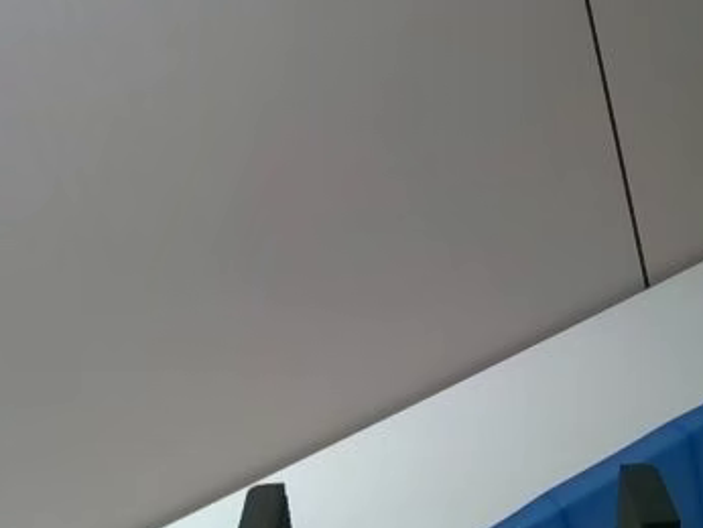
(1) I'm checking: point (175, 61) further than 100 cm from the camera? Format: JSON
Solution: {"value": false}
